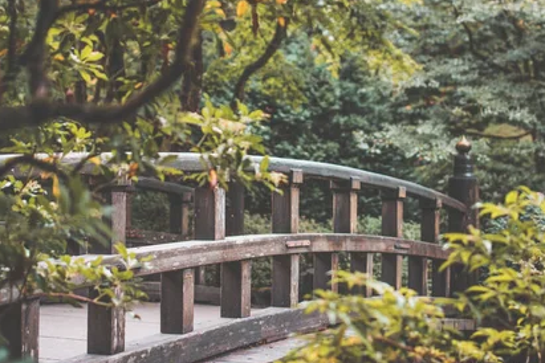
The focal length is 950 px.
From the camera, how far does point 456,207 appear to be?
8.39 m

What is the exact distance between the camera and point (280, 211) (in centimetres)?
590

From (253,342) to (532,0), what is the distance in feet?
24.2

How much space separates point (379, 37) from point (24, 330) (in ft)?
20.6

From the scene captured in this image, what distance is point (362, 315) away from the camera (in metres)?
2.60

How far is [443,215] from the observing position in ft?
46.4

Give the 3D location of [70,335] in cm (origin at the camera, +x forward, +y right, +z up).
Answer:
(537, -113, -86)

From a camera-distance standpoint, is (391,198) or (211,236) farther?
(391,198)

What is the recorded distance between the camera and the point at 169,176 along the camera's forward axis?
349 inches

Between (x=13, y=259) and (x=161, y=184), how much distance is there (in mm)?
5687

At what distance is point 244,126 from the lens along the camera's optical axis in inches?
122

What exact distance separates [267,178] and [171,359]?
1.69 meters

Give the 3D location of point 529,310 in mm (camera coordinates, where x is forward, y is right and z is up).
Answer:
(2880, 777, -390)

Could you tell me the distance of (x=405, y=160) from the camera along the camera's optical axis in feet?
50.0

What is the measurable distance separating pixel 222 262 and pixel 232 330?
39 centimetres

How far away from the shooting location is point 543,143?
1145 cm

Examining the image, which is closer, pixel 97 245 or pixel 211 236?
pixel 97 245

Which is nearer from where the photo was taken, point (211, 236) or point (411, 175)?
point (211, 236)

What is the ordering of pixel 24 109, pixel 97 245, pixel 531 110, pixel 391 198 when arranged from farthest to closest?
pixel 531 110
pixel 391 198
pixel 97 245
pixel 24 109

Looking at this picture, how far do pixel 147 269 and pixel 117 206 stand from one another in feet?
1.11

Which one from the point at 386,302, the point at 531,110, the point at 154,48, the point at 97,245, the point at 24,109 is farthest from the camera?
the point at 531,110

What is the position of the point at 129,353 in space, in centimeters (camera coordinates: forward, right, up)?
(433, -65, -78)

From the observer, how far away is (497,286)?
2902 mm
